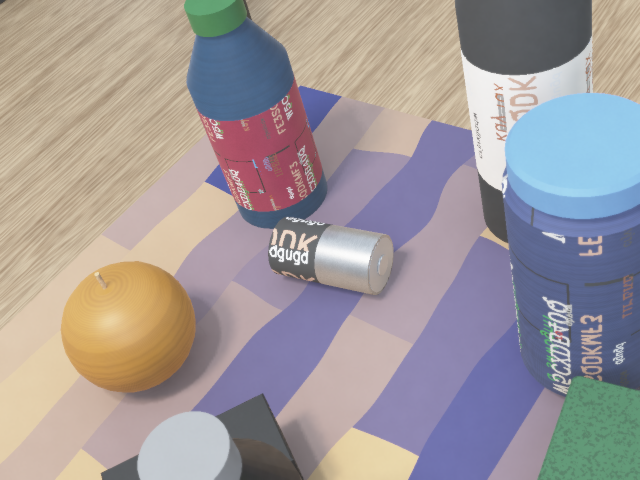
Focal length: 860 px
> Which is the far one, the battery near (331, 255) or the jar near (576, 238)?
battery
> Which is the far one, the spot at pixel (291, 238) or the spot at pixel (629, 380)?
spot at pixel (291, 238)
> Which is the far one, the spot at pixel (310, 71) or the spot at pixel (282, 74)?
spot at pixel (310, 71)
